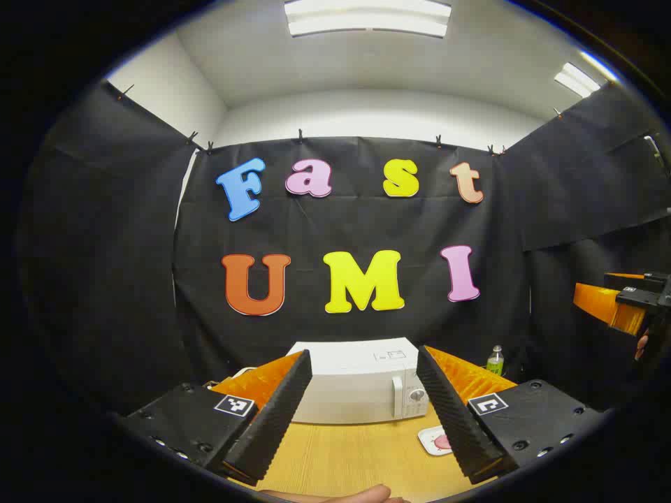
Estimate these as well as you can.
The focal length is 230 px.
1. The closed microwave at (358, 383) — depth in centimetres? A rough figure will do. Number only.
44
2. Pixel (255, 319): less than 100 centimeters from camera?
Yes.
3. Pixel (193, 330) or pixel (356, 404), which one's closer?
pixel (356, 404)
